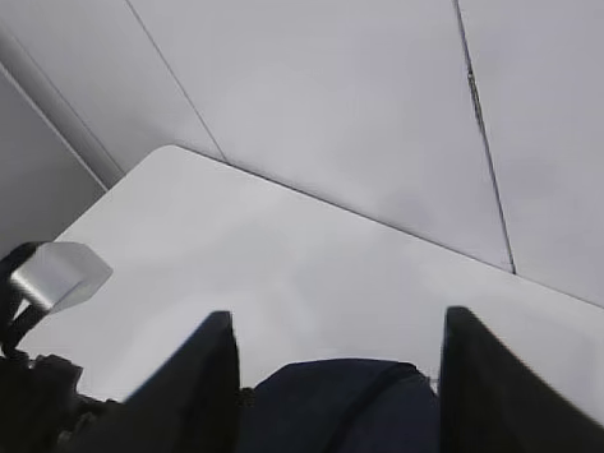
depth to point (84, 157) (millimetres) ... 1123
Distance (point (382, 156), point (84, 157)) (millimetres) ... 760
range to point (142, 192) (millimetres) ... 792
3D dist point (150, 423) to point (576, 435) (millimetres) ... 54
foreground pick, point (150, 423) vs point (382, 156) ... point (150, 423)
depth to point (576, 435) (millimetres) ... 76
